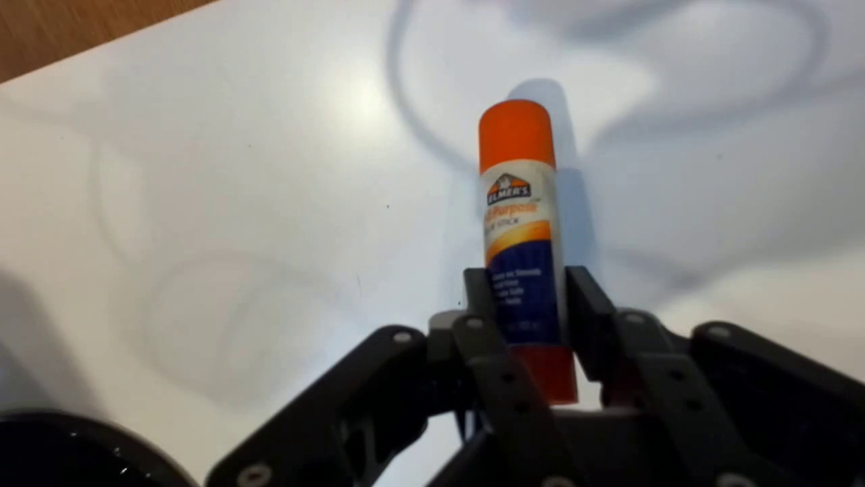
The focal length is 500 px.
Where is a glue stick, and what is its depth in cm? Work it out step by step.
Location: (515, 130)
Endpoints: (485, 256), (559, 249)
Size in the image = sqrt((559 - 485)**2 + (256 - 249)**2) = 74 px
True size ~ 2.5 cm
Distance from the camera = focal length * true size / size in the image = 500 * 2.5 / 74 = 16.9 cm
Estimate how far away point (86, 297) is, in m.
0.29
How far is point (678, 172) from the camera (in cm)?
23.9
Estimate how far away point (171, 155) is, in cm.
25.6
